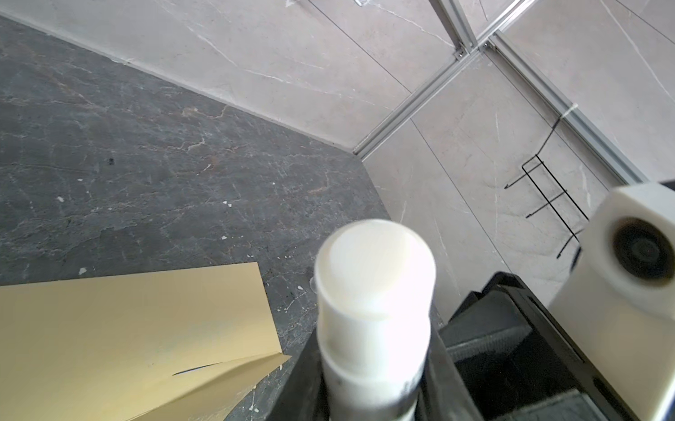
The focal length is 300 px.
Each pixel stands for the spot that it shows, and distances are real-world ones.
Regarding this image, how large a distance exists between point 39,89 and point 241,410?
371 mm

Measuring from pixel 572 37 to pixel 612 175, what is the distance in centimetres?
30.8

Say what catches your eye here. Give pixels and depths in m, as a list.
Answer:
- envelope (121,338): 0.286 m

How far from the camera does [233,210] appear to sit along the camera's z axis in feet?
1.451

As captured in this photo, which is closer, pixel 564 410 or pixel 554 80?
pixel 564 410

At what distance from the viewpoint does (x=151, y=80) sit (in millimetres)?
462

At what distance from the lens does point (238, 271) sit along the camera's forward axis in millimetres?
396

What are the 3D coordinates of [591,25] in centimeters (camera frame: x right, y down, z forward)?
(56.5, -38.5, 56.7)

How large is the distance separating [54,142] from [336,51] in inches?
17.81

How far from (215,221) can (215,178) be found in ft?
0.231

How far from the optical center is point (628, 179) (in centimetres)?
51.2

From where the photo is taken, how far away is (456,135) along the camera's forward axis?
75.3 centimetres

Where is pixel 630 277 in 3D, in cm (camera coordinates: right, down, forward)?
(10.2, 2.2, 9.6)

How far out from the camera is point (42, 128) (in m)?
0.328

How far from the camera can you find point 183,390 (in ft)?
0.976

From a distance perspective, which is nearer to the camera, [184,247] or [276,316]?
[184,247]

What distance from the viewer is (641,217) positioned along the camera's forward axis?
89 millimetres

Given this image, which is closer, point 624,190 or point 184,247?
point 624,190
